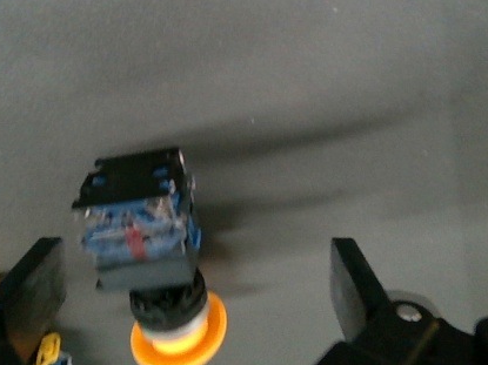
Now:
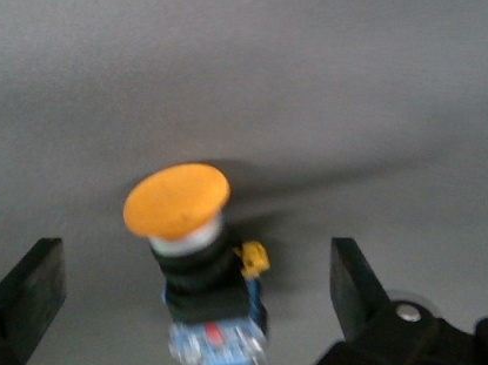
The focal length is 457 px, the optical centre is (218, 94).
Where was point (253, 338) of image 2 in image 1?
out of view
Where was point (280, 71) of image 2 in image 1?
[47, 203]
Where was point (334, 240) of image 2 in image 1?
on the gripper
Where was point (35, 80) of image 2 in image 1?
out of view
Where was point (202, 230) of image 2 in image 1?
out of view
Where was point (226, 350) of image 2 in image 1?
out of view
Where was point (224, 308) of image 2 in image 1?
out of view
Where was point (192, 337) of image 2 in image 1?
out of view
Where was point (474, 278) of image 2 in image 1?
[256, 348]
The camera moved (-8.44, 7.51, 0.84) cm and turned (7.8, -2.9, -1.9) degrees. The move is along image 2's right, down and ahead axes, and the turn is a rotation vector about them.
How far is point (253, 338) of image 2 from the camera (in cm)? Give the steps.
Match in image 1: out of view, so can't triangulate
Estimated depth ≈ 17.5 cm
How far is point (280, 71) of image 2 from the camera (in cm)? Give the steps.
Match in image 1: (47, 203)
Lens distortion: small
Without the rotation = (47, 203) rotated by (-7.8, 2.9, 1.9) degrees = (62, 263)
Parallax in x = 62 − 280 = -218 px
Pixels from centre = 62 − 218 = -156 px
Depth = (focal length × move right − pixels from centre × move ahead) ÷ parallax = (457 × (-8.44) − (-156) × 0.84) ÷ (-218) = (-3857.08 − (-131.04)) ÷ (-218) = -3726.04 ÷ (-218) = 17.1 cm
